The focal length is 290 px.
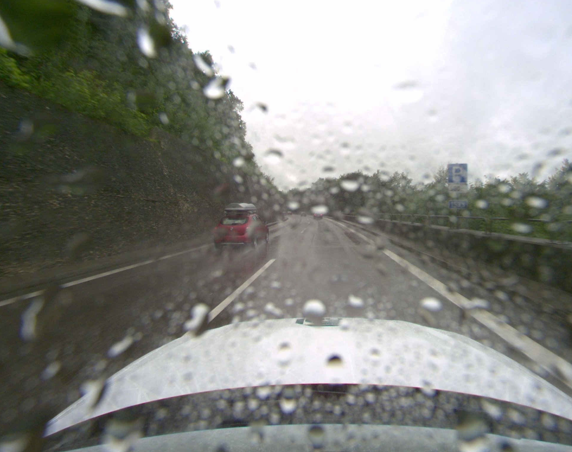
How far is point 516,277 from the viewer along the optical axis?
16.7 feet

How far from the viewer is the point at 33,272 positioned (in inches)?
309

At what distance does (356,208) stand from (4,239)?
6416cm

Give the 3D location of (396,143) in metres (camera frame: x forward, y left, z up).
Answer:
(8.88, -3.63, 2.65)

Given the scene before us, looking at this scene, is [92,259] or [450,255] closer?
[450,255]

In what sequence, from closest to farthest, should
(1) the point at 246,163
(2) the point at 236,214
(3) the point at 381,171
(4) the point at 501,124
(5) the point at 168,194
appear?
(4) the point at 501,124
(2) the point at 236,214
(5) the point at 168,194
(1) the point at 246,163
(3) the point at 381,171

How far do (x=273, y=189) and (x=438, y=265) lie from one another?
5261cm

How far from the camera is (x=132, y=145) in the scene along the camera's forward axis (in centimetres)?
1336

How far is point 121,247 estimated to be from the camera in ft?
36.3

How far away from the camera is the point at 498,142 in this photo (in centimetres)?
763

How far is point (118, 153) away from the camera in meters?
12.5

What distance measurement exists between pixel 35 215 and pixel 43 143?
238 cm

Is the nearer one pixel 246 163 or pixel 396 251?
pixel 396 251

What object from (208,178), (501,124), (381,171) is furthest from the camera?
(381,171)

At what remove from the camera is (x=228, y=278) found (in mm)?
10748

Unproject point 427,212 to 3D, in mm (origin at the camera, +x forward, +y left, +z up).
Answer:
(8717, -4537, 427)

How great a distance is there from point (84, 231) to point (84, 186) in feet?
5.35

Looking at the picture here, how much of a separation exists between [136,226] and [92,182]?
2253mm

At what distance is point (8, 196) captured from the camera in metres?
7.82

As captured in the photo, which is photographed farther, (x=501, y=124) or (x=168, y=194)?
(x=168, y=194)

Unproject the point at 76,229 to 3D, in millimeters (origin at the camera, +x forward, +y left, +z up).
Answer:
(9440, 6240, -62)

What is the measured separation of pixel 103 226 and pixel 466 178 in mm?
12010

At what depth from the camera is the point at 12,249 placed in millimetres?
7612
